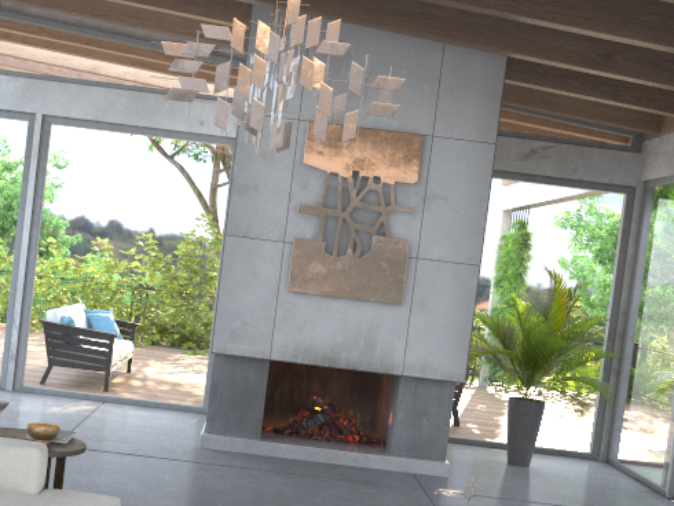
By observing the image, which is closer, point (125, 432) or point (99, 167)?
point (125, 432)

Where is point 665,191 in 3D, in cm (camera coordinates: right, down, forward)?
(298, -55, 1134)

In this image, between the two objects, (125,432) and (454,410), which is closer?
(125,432)

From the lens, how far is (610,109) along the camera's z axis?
11.4m

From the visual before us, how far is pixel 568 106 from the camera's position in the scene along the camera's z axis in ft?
37.4

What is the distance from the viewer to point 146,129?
461 inches

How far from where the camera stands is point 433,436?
9873 millimetres

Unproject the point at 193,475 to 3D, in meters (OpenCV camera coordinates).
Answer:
(-1.00, 1.55, 8.42)

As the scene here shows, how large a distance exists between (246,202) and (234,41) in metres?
5.53

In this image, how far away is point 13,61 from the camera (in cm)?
1168

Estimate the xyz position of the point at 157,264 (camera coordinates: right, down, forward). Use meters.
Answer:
(-1.74, 0.11, 11.75)

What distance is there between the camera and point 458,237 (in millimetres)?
9757

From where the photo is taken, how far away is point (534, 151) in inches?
469

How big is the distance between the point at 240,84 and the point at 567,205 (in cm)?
823

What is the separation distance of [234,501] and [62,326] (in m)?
4.57

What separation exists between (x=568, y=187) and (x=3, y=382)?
579 centimetres

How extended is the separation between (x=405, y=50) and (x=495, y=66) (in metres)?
0.73

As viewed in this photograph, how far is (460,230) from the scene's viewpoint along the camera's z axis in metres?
9.76

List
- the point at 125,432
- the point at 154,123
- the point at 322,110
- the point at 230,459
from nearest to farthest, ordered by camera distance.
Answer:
1. the point at 322,110
2. the point at 230,459
3. the point at 125,432
4. the point at 154,123

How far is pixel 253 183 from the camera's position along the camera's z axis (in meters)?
9.67

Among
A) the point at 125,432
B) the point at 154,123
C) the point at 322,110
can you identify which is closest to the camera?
the point at 322,110

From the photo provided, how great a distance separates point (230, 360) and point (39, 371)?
9.19ft

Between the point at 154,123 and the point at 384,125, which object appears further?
the point at 154,123
